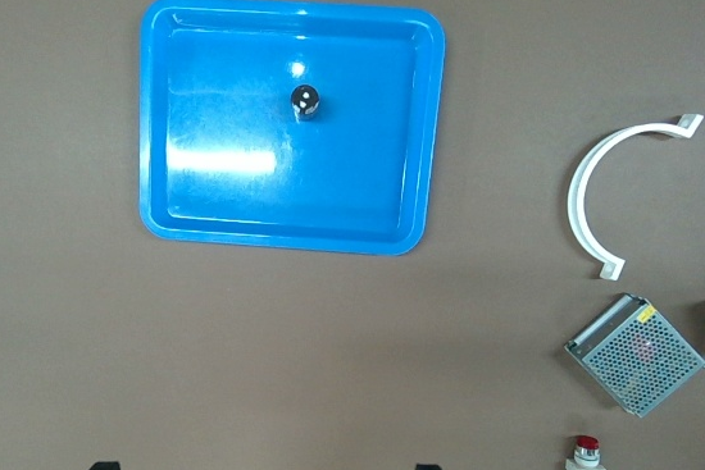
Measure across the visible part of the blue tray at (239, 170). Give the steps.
Real size ≈ 33.3 cm
Edges: (142, 117), (435, 133)
Apparent size = sqrt((435 - 142)^2 + (133 - 117)^2) = 293 px
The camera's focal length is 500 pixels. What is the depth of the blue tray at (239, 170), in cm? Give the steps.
Distance = focal length * real size / apparent size = 500 * 33.3 / 293 = 56.8 cm
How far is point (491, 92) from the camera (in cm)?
56.6
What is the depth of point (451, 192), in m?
0.590
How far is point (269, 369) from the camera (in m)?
0.642
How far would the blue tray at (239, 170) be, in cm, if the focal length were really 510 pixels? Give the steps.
Distance = focal length * real size / apparent size = 510 * 33.3 / 293 = 58.0 cm
